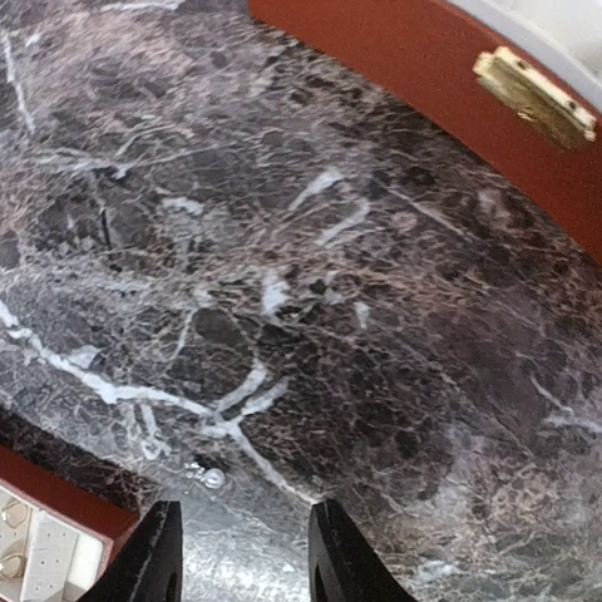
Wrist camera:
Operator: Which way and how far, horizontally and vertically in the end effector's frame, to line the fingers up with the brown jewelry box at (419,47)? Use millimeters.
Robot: 55 to the right, 112 up
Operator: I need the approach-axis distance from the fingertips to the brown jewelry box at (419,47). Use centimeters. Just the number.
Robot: 7.5
